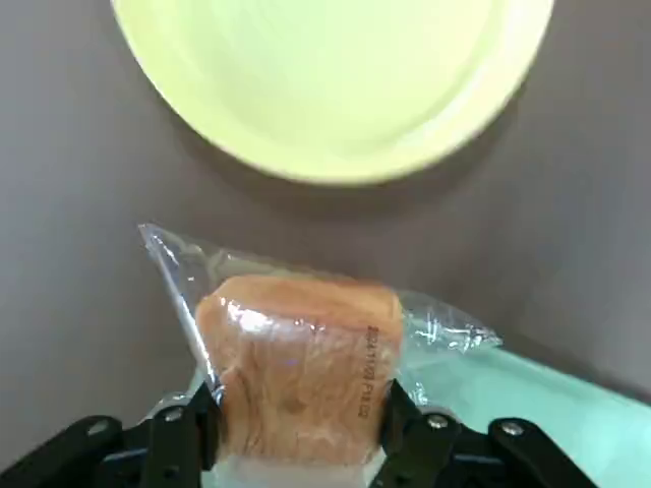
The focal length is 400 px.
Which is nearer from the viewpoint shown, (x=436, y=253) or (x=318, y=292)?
(x=318, y=292)

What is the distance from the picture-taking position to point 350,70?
0.184 metres

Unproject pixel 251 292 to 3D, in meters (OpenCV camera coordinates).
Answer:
(-0.023, 0.013, 0.120)

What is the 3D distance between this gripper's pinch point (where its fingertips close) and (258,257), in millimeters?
67

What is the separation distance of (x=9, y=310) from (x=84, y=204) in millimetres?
66

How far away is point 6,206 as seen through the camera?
0.188 meters

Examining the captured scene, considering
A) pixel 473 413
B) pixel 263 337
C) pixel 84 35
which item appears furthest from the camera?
pixel 473 413

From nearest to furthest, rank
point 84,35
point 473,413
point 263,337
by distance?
1. point 263,337
2. point 84,35
3. point 473,413

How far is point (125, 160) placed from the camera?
0.618 feet

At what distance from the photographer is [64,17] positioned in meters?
0.179

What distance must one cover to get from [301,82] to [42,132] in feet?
0.409

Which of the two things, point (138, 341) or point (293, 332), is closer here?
point (293, 332)

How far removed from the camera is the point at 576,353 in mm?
214

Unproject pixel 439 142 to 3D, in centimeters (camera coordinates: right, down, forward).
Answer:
(5.2, -5.0, 18.2)

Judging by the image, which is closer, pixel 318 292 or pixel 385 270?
pixel 318 292

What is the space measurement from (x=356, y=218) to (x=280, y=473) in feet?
0.386

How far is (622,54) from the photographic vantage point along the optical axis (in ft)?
0.634

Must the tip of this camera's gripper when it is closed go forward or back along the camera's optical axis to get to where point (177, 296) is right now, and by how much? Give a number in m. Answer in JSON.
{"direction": "forward", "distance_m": 0.031}

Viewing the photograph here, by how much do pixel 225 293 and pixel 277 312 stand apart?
0.059 feet

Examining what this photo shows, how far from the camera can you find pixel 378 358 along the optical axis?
11.4 centimetres

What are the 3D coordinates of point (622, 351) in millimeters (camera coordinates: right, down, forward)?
(162, 56, 215)

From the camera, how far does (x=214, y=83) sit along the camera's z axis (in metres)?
0.179

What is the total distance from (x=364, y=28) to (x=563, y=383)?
0.210 meters

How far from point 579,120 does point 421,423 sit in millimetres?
178

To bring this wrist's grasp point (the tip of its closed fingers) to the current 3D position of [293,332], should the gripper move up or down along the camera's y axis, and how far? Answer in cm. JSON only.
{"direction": "up", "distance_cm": 2.7}

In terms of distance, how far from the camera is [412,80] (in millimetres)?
186

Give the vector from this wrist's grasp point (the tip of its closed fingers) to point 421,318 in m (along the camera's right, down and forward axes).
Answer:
(0.056, -0.016, 0.042)
